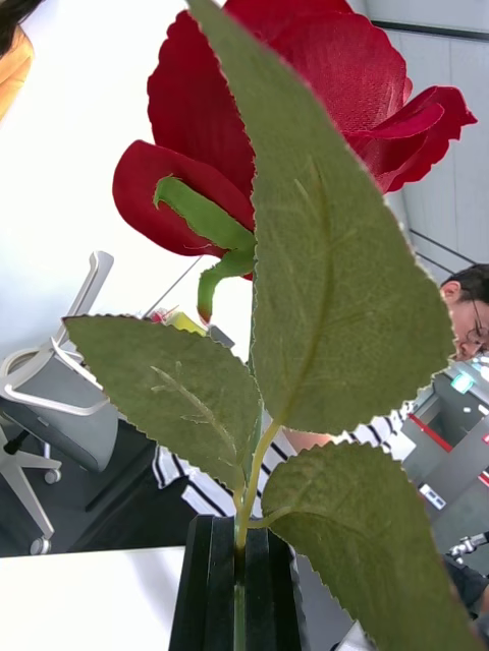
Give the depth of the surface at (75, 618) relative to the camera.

0.52 metres

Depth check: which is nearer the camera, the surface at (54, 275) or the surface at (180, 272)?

the surface at (54, 275)

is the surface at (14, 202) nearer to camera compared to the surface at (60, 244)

yes

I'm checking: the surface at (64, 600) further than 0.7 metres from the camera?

no

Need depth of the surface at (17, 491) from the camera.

1.50 metres

